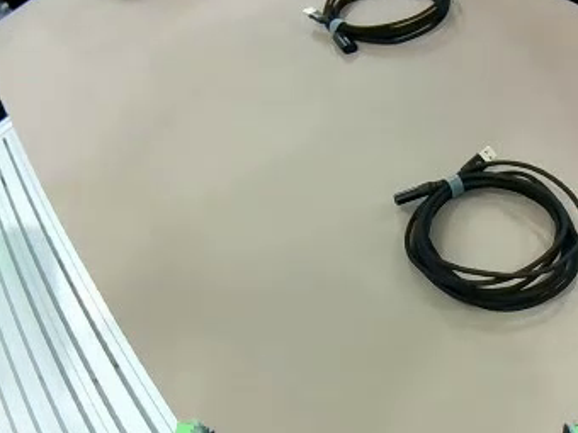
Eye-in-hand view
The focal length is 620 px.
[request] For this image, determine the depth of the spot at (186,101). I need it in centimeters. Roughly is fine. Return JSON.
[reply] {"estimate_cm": 68}
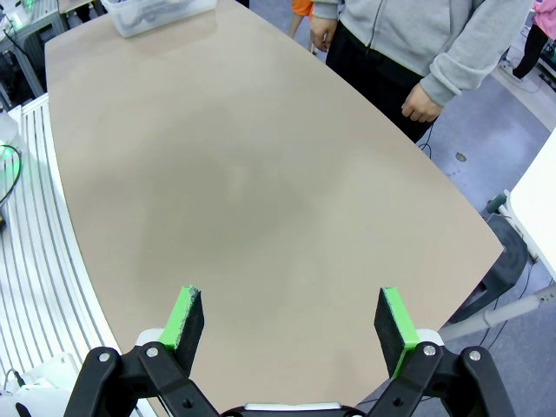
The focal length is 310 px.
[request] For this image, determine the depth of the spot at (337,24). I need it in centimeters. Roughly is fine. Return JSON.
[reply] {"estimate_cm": 79}
